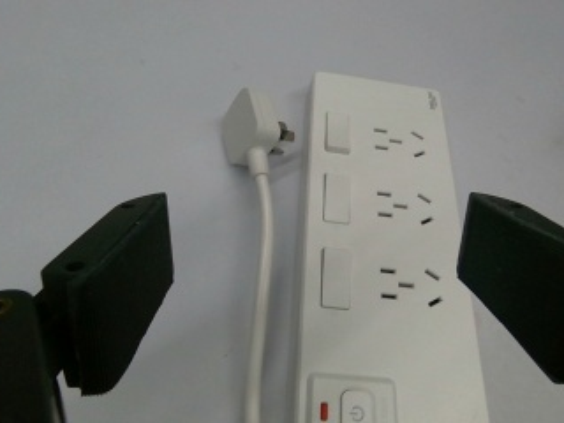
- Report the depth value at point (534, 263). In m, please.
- Roughly 0.078 m.
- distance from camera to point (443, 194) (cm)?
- Roughly 21.3 cm.
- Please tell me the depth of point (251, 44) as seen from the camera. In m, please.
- Roughly 0.282 m.
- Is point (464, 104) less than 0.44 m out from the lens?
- Yes.
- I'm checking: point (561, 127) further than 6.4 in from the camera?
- Yes.
